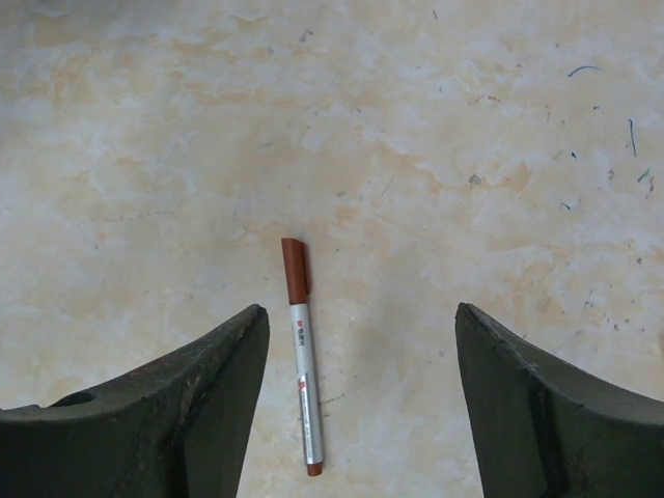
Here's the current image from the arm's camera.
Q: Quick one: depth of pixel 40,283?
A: 31.7 cm
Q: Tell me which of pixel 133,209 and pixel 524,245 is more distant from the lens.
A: Pixel 133,209
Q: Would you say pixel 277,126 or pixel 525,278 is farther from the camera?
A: Pixel 277,126
